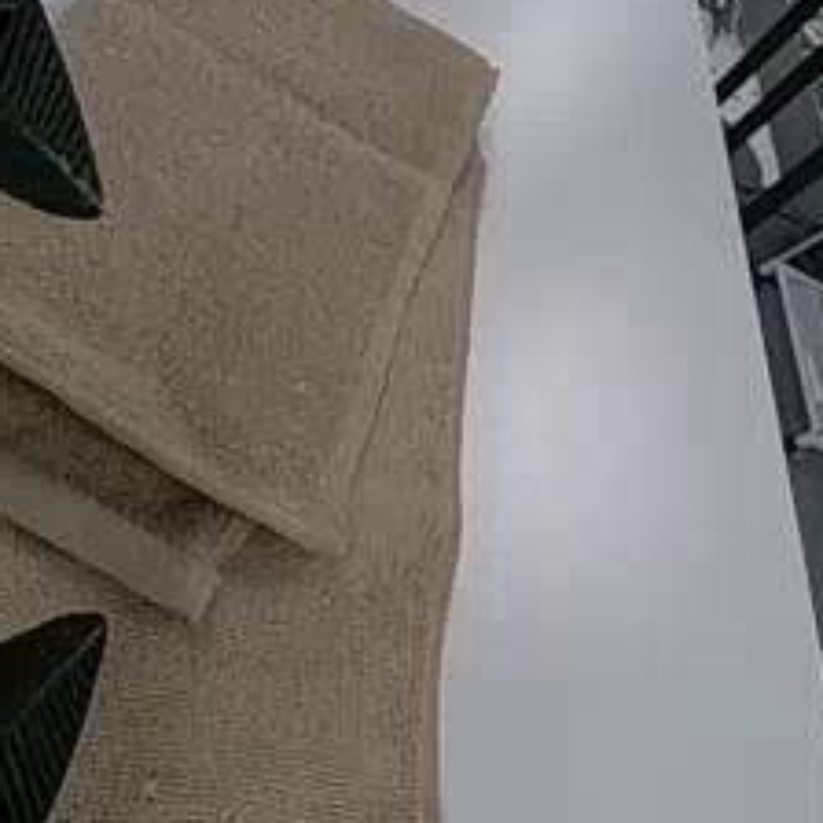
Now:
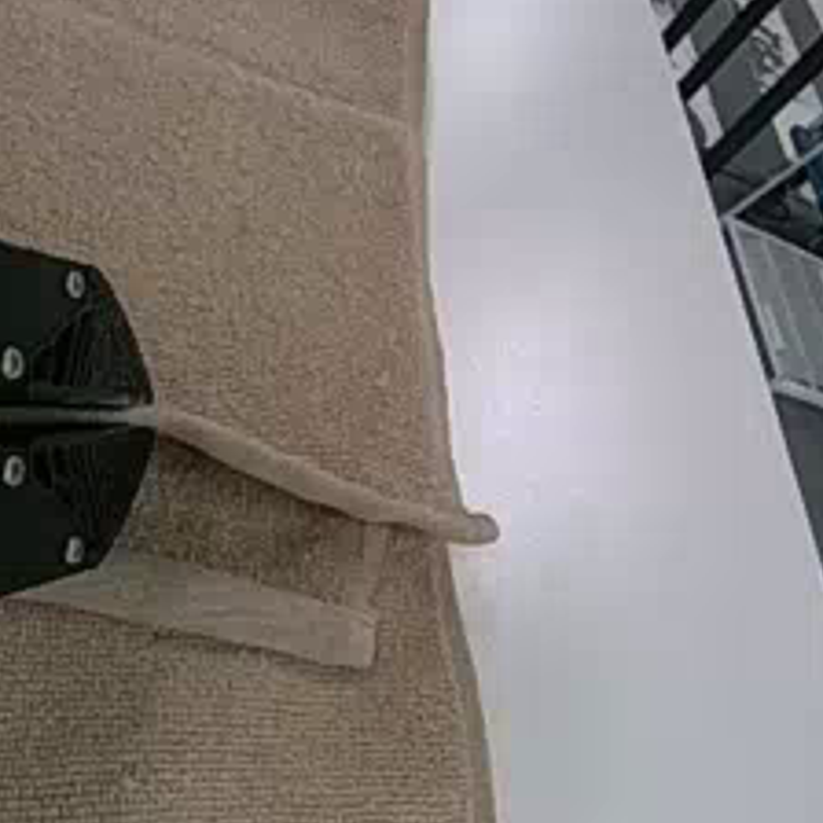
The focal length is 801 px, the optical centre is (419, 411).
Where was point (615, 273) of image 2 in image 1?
[658, 416]
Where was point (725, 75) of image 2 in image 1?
[789, 113]
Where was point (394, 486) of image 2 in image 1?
moved
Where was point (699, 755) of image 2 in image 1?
out of view
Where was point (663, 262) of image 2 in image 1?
[706, 402]
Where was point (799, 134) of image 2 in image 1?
out of view
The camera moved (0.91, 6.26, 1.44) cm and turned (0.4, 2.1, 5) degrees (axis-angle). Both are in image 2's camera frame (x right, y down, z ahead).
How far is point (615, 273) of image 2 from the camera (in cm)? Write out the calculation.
In image 1: (658, 416)
Lens distortion: small
Without the rotation = (658, 416) rotated by (-0.4, -2.1, -5) degrees = (626, 402)
Shift in y = 402 - 273 = 129 px
Pixels from centre = 402 - 411 = -9 px
Depth = (focal length * move down - pixels from centre * move ahead) / shift = (801 * 6.26 - (-9) * 1.44) / 129 = (5014.26 - (-12.96)) / 129 = 5027.22 / 129 = 39.0 cm
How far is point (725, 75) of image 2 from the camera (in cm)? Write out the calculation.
In image 1: (789, 113)
Lens distortion: small
Without the rotation = (789, 113) rotated by (-0.4, -2.1, -5) degrees = (727, 95)
Shift in y = 95 - 75 = 20 px
Pixels from centre = 95 - 411 = -316 px
Depth = (focal length * move down - pixels from centre * move ahead) / shift = (801 * 6.26 - (-316) * 1.44) / 20 = (5014.26 - (-455.04)) / 20 = 5469.3 / 20 = 273.5 cm
